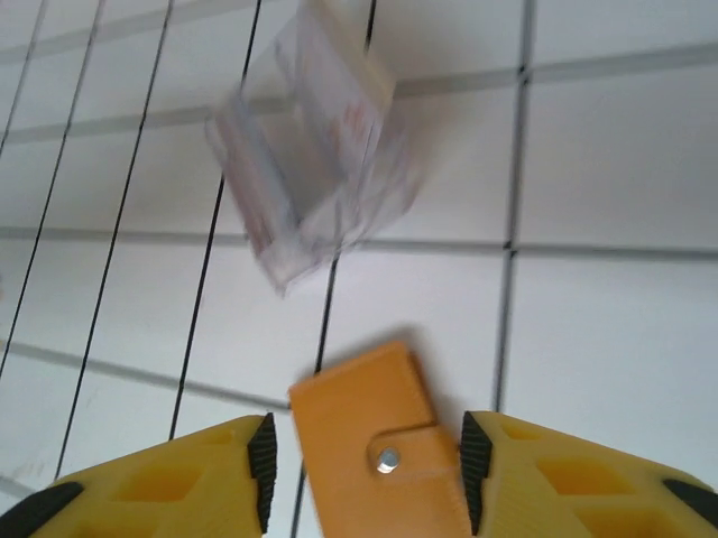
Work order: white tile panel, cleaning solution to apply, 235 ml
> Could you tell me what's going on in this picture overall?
Two yellow gripper fingers with dark tips reach in from the bottom, on either side of an orange-brown item with a flap and a shiny fastener. A see-through box-like container lies further away. Both items rest on a white surface divided by a grid of dark and grey lines.
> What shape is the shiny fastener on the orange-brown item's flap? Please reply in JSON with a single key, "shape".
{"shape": "round"}
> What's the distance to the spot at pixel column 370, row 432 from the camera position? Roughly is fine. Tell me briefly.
Approximately 0.22 meters.
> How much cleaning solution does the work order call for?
235 ml
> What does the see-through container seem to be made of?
It seems to be made of clear plastic.
